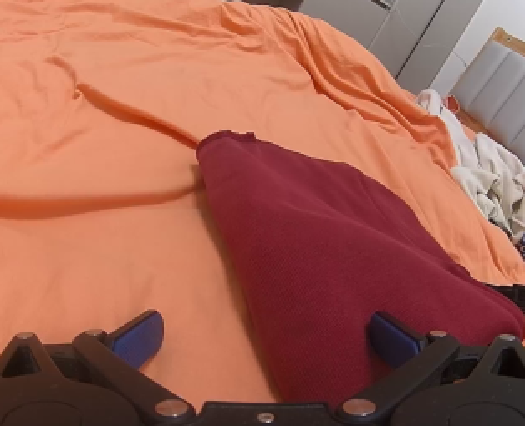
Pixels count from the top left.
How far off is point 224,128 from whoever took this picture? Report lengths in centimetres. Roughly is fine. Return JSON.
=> {"result_cm": 38}
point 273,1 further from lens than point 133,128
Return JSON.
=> {"result": true}
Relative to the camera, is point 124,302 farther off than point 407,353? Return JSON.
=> {"result": true}
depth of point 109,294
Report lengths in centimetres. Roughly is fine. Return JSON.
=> {"result_cm": 17}
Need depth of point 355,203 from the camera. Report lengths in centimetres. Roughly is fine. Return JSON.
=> {"result_cm": 27}
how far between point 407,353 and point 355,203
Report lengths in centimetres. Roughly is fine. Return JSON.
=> {"result_cm": 18}
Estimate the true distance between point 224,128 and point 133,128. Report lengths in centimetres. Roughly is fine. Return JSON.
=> {"result_cm": 11}
